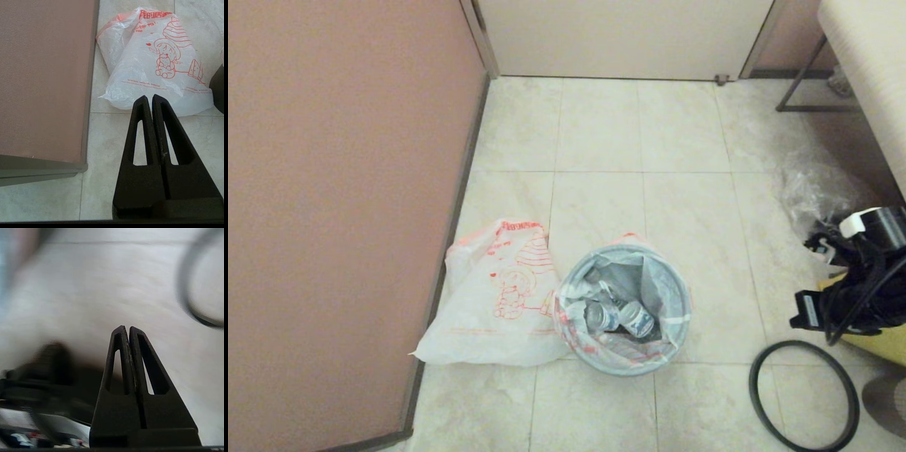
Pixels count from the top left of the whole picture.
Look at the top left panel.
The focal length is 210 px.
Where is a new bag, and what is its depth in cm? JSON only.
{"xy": [152, 64], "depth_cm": 61.8}
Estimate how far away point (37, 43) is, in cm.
31.9
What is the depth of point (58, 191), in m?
0.63
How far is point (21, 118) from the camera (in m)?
0.28
